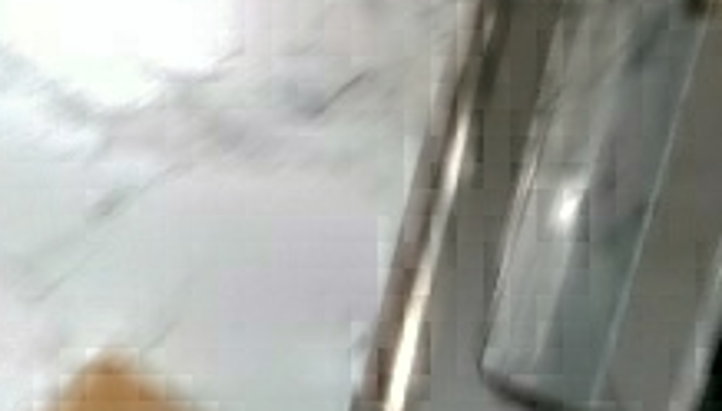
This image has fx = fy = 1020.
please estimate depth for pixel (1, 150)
Approx. 37.5cm.

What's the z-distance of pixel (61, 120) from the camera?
Approx. 37.5cm.

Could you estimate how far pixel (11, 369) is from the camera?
Approx. 38.9cm.

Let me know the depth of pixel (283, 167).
Approx. 38.6cm.

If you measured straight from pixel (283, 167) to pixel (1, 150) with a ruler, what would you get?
Approx. 9.8cm.

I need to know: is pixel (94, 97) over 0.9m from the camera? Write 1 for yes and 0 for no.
0

